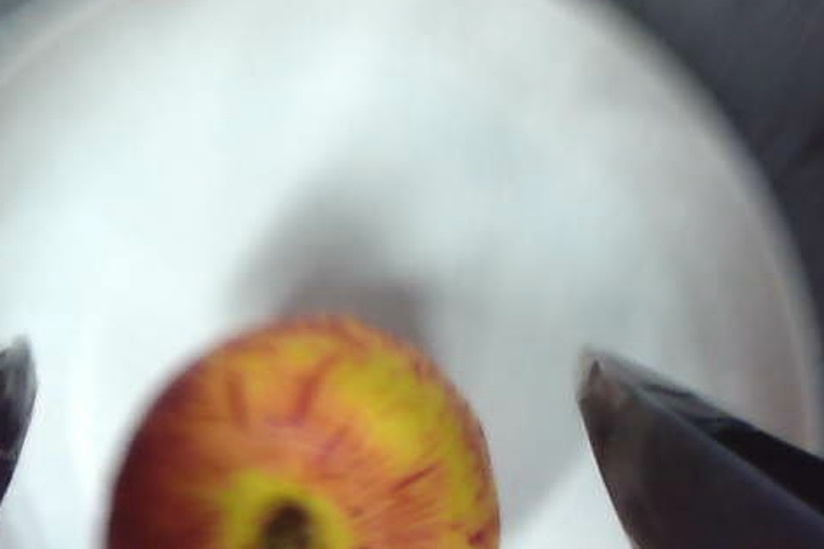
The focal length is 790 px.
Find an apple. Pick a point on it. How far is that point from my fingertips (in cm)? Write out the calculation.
Where the fingertips would meet: pixel (310, 366), depth: about 13.4 cm
Apple: pixel (307, 488), depth: about 11.5 cm
Forward = object depth - fingertip depth = 11.5 - 13.4 = -1.9 cm
Right of the fingertips: about 0.0 cm
Down from the fingertips: about 1.4 cm
Total distance = sqrt(forward^2 + right^2 + down^2) = sqrt((-1.9)^2 + 0.0^2 + 1.4^2) = 2.4 cm
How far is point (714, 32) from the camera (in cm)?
18.5
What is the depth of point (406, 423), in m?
0.119
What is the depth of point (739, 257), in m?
0.180
